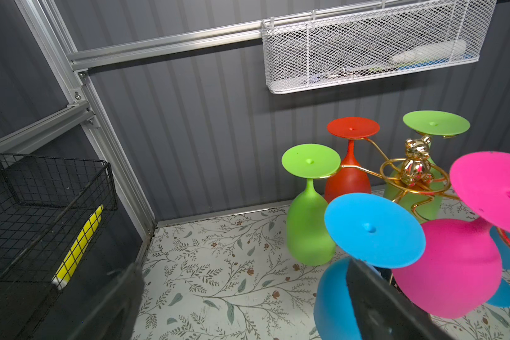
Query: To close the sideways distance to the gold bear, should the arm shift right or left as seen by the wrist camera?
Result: right
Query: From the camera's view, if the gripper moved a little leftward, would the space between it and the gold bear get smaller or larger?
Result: larger
